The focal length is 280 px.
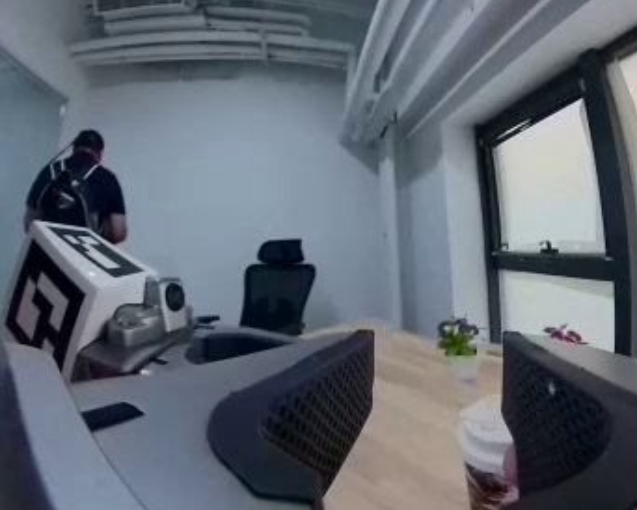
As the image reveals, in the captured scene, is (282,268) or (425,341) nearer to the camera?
(425,341)

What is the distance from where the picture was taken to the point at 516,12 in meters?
0.655

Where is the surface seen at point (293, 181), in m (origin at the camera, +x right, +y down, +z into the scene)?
(-0.252, -0.670, 2.653)

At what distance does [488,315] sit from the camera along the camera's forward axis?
1587 millimetres

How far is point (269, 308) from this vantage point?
2.003 metres

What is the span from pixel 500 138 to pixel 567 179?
550 millimetres

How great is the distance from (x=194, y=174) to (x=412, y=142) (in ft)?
6.513

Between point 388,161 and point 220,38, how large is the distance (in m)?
1.890

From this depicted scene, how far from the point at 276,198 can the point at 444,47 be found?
194.5 centimetres

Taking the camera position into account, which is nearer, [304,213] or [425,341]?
[425,341]

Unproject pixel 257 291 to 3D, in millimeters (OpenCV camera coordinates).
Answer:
(-423, 254, 2095)

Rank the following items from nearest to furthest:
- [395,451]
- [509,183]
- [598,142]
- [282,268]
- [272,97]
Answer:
1. [395,451]
2. [598,142]
3. [509,183]
4. [282,268]
5. [272,97]

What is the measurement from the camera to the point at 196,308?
105.18 inches

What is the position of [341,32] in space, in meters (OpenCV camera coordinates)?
(0.066, -2.099, 2.229)

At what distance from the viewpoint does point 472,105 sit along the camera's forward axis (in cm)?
121.0

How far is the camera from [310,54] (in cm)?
229.5

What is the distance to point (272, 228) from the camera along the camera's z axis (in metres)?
2.667

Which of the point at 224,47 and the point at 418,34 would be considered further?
the point at 224,47

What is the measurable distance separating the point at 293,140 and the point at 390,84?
133.9cm

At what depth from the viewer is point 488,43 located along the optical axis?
890 mm

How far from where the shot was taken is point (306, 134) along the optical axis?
2.636 meters

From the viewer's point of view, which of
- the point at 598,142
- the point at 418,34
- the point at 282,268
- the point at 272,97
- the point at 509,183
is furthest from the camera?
the point at 272,97

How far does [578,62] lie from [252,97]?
272.5 centimetres
